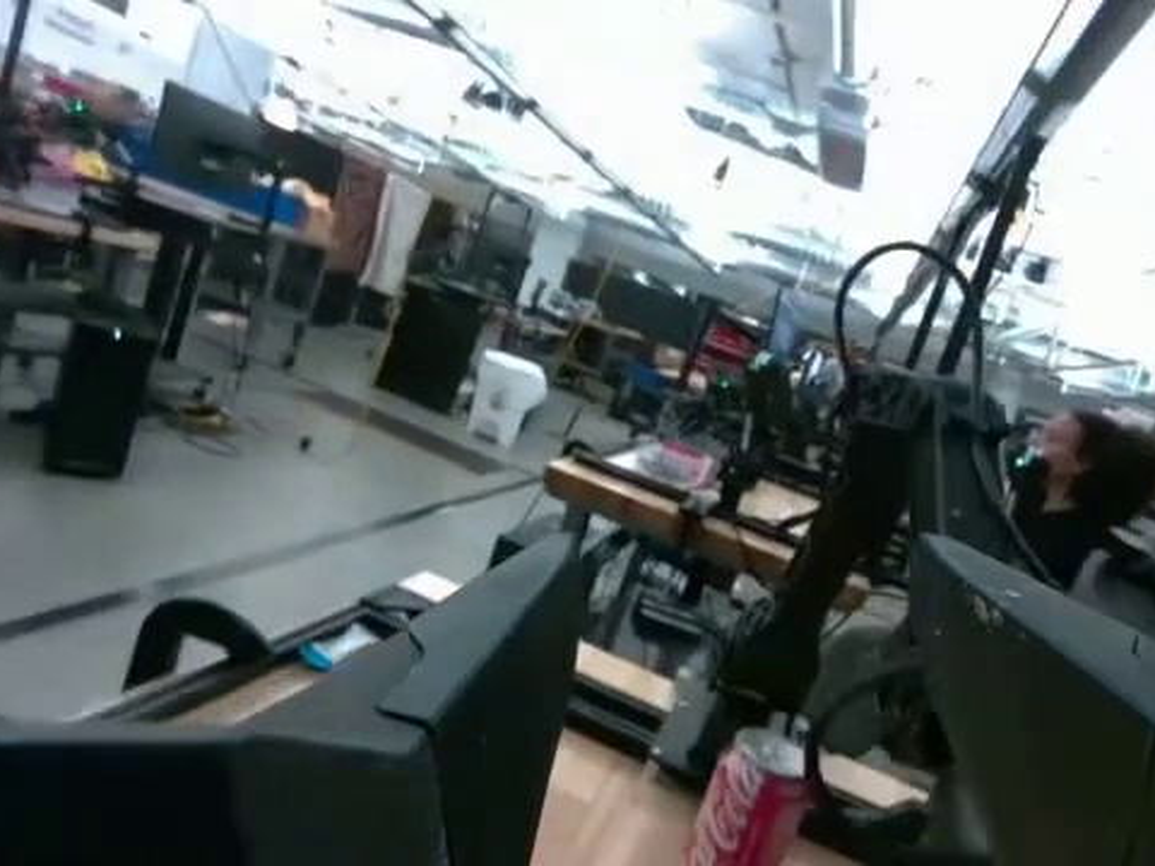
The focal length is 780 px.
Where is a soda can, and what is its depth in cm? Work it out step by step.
Position in the image: (756, 802)
Edge pixels: (709, 790), (797, 822)
Size in pixels = sqrt((797 - 709)^2 + (822 - 790)^2) = 94 px
True size ≈ 6.1 cm
Distance = focal length * true size / size in pixels = 780 * 6.1 / 94 = 50.6 cm
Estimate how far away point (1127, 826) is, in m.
0.064
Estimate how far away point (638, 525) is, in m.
1.757
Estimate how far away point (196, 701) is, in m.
0.559
